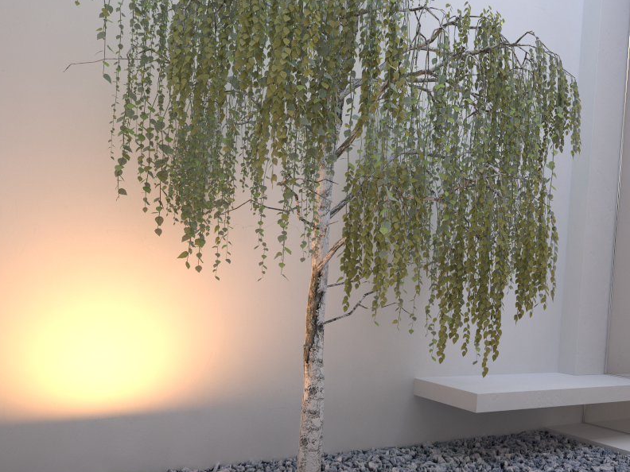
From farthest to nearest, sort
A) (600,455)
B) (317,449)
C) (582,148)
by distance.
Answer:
(582,148) → (600,455) → (317,449)

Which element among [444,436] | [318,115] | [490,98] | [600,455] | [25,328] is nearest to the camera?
[318,115]

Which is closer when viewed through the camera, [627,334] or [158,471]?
[158,471]

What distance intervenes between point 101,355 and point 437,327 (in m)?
1.78

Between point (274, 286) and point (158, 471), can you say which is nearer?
point (158, 471)

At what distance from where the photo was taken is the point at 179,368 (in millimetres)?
3589

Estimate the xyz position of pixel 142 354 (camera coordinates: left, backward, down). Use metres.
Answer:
(0.78, -3.54, 0.57)

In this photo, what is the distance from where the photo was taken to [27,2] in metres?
3.47

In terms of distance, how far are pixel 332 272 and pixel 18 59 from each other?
1.65 meters

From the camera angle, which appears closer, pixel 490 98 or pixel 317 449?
pixel 490 98

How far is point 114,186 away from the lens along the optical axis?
3.54m

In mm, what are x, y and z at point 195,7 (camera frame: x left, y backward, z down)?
(387, -2582, -759)

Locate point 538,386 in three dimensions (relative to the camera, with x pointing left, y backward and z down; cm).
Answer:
(-127, -370, 87)

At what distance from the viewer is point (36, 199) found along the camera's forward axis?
3433 millimetres

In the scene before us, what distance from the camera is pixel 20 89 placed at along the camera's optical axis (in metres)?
3.44

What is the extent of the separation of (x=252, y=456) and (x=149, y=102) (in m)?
1.83

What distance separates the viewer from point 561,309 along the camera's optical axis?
4.48 meters

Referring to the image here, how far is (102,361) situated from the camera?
11.4 feet

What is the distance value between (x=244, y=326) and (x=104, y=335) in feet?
2.02

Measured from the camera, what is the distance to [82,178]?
3.50 meters

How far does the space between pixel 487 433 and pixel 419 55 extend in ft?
7.98

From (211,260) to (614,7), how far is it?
318 centimetres

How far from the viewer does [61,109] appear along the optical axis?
3.49 m
